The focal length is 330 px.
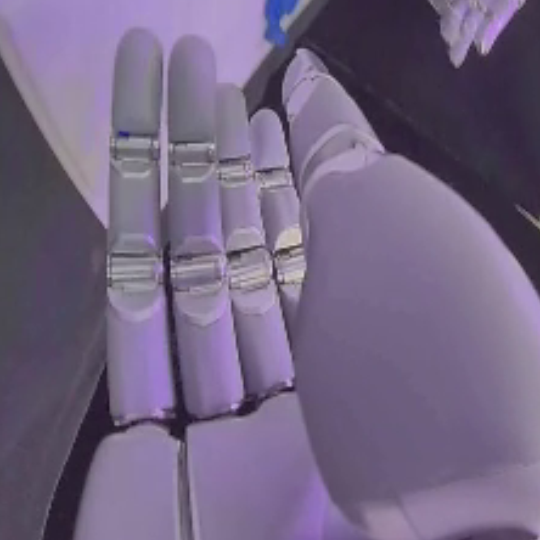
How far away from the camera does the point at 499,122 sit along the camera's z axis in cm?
87.1

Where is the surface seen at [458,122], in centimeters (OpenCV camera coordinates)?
(62.4, -38.6, 92.9)

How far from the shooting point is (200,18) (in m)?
0.20

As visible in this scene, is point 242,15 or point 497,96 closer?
point 242,15

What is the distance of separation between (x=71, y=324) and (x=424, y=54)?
1.01 m

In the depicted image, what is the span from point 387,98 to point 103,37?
1009 millimetres

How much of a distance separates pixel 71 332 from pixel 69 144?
6.25 inches

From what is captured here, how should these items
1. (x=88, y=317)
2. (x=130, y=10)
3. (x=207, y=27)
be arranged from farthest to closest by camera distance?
(x=88, y=317)
(x=207, y=27)
(x=130, y=10)

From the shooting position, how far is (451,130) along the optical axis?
3.139 ft

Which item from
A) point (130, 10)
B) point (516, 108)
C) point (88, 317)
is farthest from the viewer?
point (516, 108)

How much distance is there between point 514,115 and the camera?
833 mm

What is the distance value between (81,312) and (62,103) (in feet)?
0.57

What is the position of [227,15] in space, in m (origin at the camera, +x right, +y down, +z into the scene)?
(-0.041, -0.158, 0.232)

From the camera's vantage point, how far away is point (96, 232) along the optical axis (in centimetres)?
24.0

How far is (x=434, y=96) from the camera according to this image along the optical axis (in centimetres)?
90.2

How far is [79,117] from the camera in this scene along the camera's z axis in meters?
0.15

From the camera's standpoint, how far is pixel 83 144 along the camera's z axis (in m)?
0.17

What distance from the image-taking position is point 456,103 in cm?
88.8

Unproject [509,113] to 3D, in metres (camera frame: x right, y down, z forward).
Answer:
(0.784, -0.400, 0.836)

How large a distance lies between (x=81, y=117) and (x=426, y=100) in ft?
3.43

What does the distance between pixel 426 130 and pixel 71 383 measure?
109.8 cm

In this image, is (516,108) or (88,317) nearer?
(88,317)

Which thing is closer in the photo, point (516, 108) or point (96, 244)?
point (96, 244)
